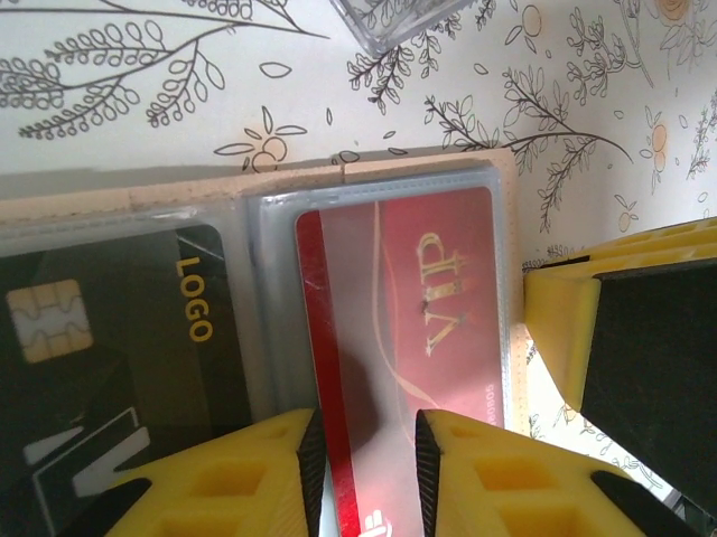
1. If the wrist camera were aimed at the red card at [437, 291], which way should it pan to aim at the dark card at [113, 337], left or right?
left
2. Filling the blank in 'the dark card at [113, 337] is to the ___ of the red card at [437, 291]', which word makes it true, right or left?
left
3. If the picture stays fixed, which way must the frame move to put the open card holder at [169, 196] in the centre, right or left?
left
